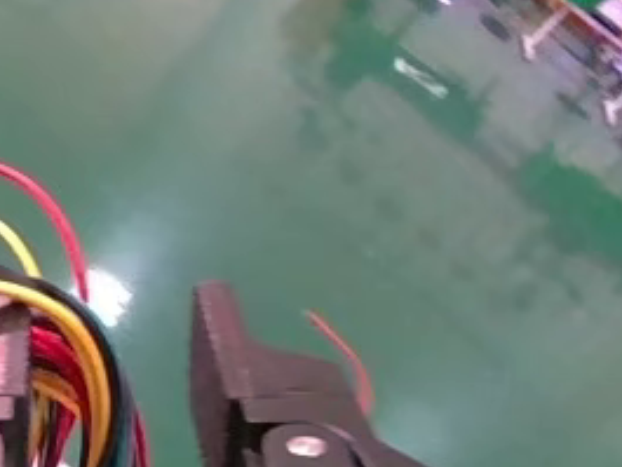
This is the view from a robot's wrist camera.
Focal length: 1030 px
The distance from the camera to the surface at [29, 130] comes out to 6.9 ft.
From the viewpoint of this photo, the surface at [153, 369] is 6.1 ft away.
Straight-line distance, the surface at [153, 369] to the surface at [29, 130]: 2.0 ft.
The actual distance between the surface at [404, 43] and the surface at [149, 303] is close to 7.5 ft.
The distance from the camera to the surface at [430, 231] is 10.1 ft.
The segment joining the surface at [463, 179] and the surface at [430, 231] has a length of 1.5 ft.
Along the camera's viewing axis, the surface at [404, 43] is 13.2 ft out.
The camera is separated from the surface at [463, 179] by 11.4 ft.
